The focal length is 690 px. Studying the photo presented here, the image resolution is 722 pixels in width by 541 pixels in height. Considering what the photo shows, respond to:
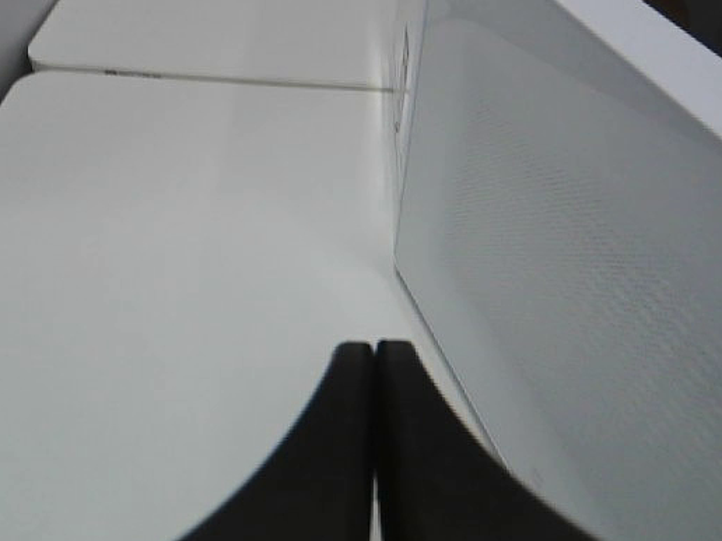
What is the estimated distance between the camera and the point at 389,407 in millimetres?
96

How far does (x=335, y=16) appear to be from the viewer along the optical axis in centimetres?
68.8

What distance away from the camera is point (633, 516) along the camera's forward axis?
0.893 ft

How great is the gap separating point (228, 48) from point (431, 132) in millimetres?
362

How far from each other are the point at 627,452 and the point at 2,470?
1.015ft

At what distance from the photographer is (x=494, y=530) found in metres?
0.068

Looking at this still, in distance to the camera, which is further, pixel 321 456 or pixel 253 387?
pixel 253 387

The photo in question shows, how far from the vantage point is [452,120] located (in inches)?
12.94

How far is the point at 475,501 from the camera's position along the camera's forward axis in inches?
2.91

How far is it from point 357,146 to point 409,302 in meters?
0.165

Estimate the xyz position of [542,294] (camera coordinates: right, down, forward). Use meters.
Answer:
(0.076, 0.010, 0.291)

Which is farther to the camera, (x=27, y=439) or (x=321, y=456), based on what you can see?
(x=27, y=439)

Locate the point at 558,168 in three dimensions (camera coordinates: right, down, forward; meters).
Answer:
(0.074, -0.038, 0.256)

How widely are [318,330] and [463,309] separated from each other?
10.5 centimetres

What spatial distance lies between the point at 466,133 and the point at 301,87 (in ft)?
1.059

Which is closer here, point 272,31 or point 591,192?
point 591,192

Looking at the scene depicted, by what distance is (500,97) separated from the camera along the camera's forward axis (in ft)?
0.927

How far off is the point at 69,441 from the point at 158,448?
0.049 metres

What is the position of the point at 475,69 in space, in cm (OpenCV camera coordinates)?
(5.0, -8.8, 29.6)

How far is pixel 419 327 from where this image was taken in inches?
17.29

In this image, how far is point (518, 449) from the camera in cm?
35.8

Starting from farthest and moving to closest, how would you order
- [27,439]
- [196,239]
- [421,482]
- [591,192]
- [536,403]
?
[196,239]
[27,439]
[536,403]
[591,192]
[421,482]

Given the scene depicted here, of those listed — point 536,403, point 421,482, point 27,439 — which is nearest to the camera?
point 421,482
